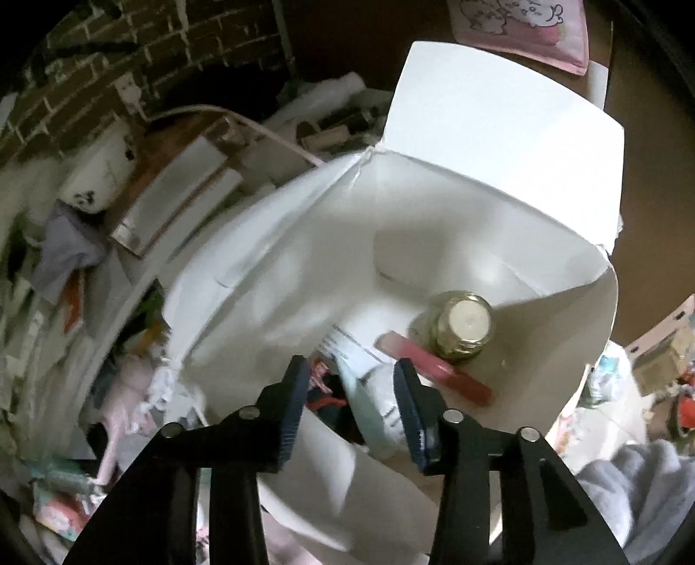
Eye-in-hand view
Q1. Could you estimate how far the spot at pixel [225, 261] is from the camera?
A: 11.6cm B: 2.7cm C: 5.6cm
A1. A: 11.6cm

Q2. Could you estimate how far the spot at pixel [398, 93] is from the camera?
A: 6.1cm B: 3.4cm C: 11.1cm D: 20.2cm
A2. C: 11.1cm

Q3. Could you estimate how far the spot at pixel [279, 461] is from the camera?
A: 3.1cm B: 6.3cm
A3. B: 6.3cm

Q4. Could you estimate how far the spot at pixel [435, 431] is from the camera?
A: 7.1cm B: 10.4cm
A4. A: 7.1cm

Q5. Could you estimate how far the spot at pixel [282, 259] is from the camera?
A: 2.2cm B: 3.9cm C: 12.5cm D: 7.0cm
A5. C: 12.5cm

